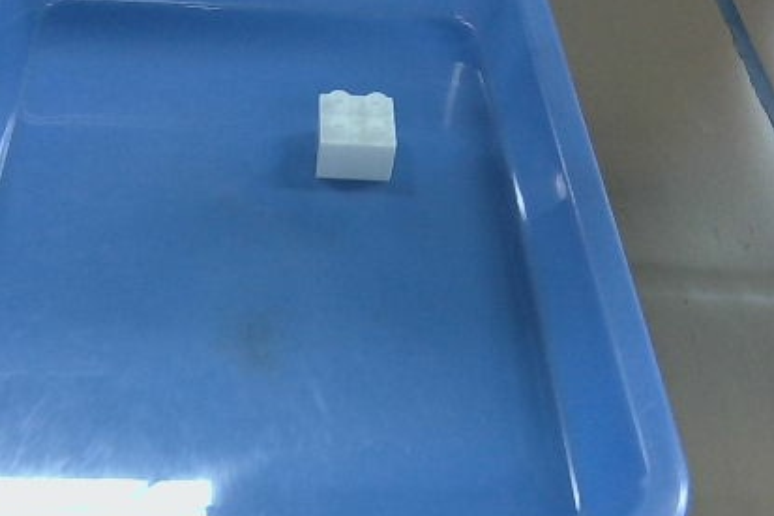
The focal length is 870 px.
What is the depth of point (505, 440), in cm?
30.6
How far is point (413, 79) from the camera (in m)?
0.418
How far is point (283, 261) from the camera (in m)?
0.347
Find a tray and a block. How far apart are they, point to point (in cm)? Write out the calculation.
Tray: at (145, 349), depth ≈ 31.9 cm
Block: at (358, 134), depth ≈ 36.3 cm
Offset in the image plane ≈ 12.2 cm
Depth offset = 36.3 − 31.9 = 4.4 cm
Distance = √(offset in the image plane² + depth offset²) = √(12.2² + 4.4²) = 13.0 cm
